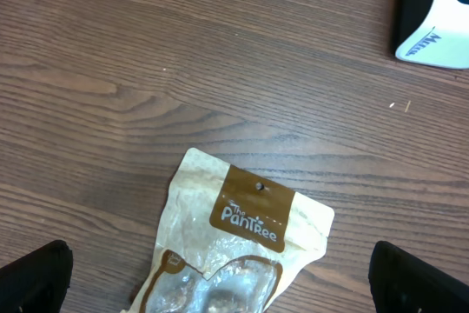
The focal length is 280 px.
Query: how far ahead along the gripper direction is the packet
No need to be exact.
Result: 0.14m
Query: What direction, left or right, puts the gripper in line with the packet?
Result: right
